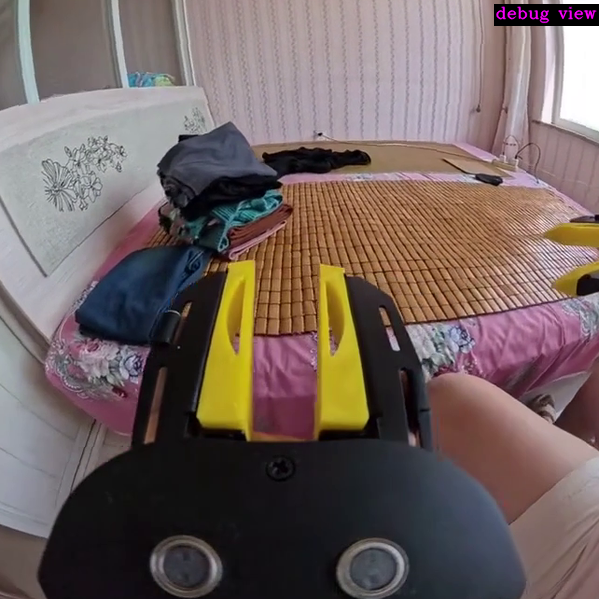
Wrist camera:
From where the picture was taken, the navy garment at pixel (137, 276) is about 65 cm away.
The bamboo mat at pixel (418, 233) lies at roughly 82 cm from the camera.
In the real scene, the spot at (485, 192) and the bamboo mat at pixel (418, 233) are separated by 70 cm, point to point.
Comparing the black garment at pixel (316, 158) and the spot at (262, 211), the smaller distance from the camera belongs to the spot at (262, 211).
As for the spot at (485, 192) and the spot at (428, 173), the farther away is the spot at (428, 173).
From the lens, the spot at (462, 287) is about 62 cm away.
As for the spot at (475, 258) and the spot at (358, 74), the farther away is the spot at (358, 74).
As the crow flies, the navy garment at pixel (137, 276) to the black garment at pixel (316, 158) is 122 cm.
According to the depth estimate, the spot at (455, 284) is 63 cm from the camera.
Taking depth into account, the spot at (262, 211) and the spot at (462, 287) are 60 cm apart.
